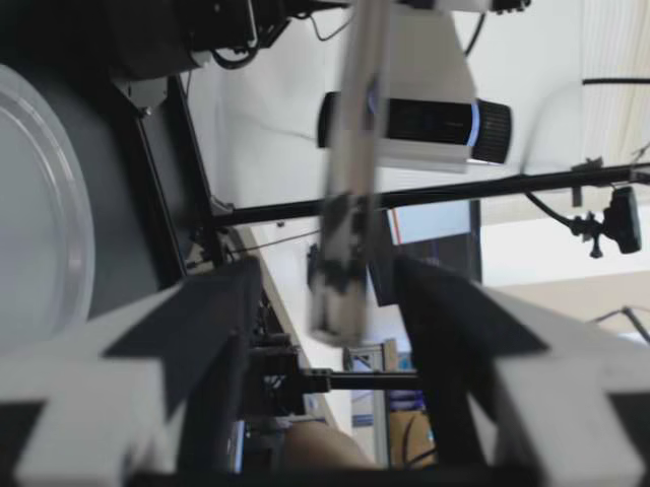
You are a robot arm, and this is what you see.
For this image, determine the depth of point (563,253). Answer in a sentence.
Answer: The distance between the lens and point (563,253) is 275 centimetres.
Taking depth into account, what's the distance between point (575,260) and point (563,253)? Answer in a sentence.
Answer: Measured point to point, point (575,260) and point (563,253) are 6 centimetres apart.
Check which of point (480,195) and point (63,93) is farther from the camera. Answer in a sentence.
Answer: Between point (480,195) and point (63,93), the object deeper in the scene is point (480,195).
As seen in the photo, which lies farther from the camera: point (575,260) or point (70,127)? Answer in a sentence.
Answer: When point (575,260) and point (70,127) are compared by camera distance, the farther is point (575,260).
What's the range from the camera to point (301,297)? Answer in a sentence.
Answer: The distance between the lens and point (301,297) is 157 centimetres.
